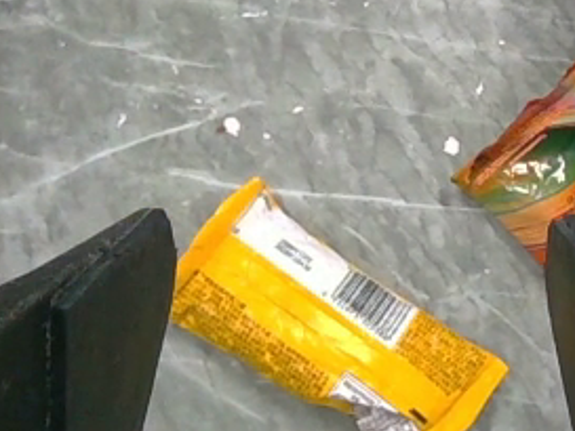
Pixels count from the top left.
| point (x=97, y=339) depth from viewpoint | 11.4 cm |
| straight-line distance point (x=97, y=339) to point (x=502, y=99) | 27.9 cm |
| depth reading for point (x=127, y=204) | 35.5 cm |
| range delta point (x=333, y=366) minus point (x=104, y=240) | 18.8 cm |
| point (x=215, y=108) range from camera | 36.1 cm |
